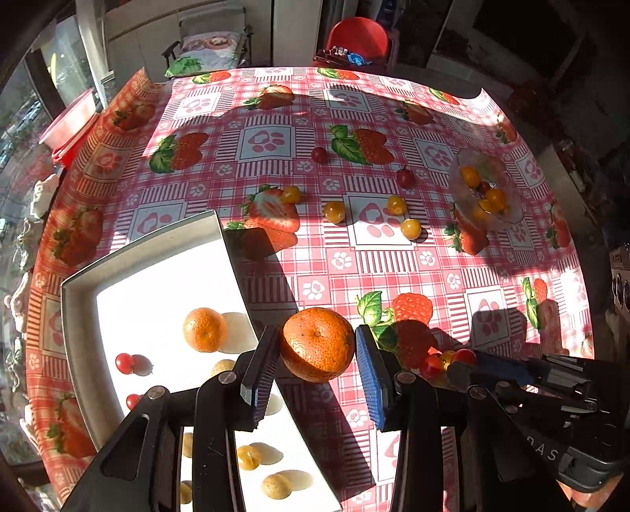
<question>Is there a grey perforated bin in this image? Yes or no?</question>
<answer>no</answer>
